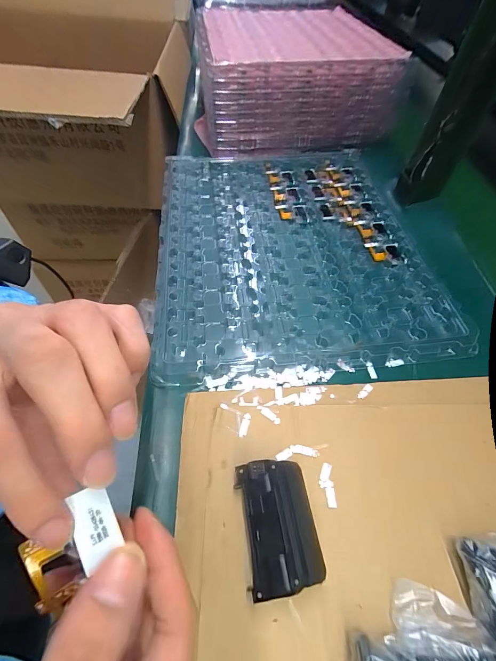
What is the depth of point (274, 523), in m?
0.189
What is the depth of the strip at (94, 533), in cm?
13.0
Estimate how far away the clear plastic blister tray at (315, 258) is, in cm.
37.7
